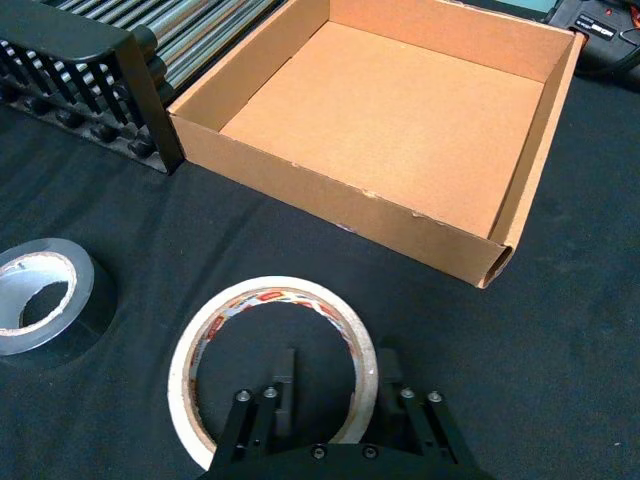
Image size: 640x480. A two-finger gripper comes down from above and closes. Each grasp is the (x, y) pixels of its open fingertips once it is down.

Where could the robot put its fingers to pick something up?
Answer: [[226, 281], [240, 330]]

